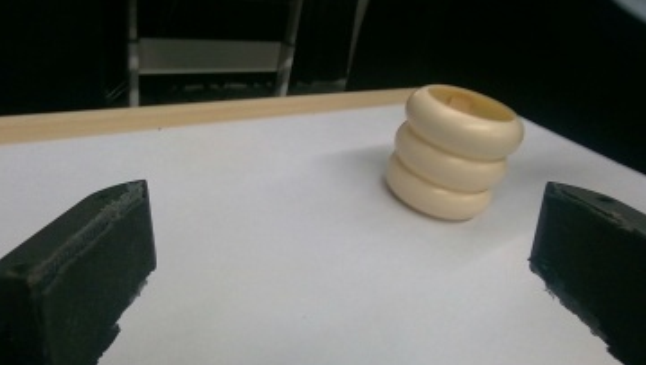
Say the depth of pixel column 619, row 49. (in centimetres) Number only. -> 116.9
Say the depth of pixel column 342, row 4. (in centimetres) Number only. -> 234.2
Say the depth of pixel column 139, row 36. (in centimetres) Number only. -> 155.2
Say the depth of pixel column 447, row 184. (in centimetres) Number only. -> 33.8
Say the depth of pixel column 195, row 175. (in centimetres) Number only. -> 33.7
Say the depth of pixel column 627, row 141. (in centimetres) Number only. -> 119.7
